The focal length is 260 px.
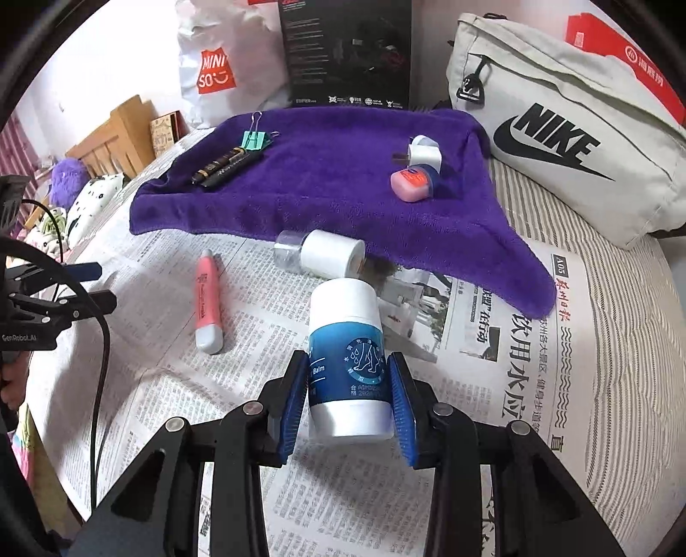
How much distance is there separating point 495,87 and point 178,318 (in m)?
0.375

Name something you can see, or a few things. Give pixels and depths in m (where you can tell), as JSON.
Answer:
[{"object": "balm tube", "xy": [348, 356], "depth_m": 0.096}, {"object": "purple towel", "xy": [322, 192]}, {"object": "newspaper", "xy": [536, 386], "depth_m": 0.118}]

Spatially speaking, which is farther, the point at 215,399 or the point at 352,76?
the point at 352,76

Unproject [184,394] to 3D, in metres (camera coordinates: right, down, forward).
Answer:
(-0.097, 0.061, 0.126)

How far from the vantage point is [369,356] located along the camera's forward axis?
0.317 feet

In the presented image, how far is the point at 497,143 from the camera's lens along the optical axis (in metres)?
0.233

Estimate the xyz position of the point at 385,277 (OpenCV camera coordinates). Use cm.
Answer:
(2.4, -0.9, 17.0)

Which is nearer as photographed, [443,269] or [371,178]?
[443,269]

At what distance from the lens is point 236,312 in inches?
6.33

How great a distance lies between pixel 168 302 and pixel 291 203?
0.391ft

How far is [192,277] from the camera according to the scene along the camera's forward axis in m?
0.181

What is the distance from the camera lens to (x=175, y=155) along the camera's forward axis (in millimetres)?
343

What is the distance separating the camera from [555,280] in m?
0.151

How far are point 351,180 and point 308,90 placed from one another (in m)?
0.284

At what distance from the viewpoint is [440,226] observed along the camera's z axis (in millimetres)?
143

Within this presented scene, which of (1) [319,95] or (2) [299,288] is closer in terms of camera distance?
(2) [299,288]

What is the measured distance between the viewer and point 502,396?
0.119 metres

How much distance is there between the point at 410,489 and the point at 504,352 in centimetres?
9.2
